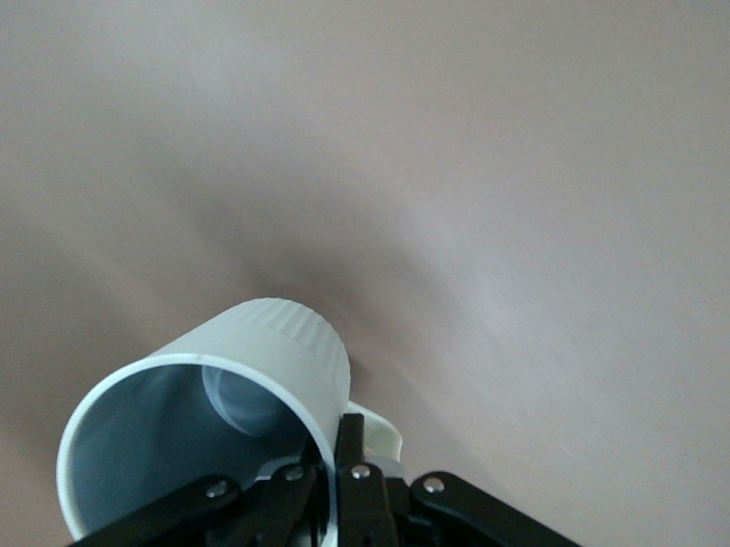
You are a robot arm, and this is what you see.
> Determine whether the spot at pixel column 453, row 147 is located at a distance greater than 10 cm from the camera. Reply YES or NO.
YES
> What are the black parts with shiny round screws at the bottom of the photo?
They are the fingers of a gripper.
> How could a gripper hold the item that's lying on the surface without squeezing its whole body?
Pinch its rim or handle.
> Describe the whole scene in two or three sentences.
A white mug is tilted over on a plain, pale greyish-beige surface, with its open end facing the camera. Black gripper parts with silver screws reach in from the bottom edge, with one part inside the mug and another outside it. Soft shadows and faint reflections spread across the otherwise empty surface.
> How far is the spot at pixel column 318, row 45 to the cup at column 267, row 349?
20.9 cm
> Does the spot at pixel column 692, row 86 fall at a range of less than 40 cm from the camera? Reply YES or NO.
YES
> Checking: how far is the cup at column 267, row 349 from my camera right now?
15.0 cm
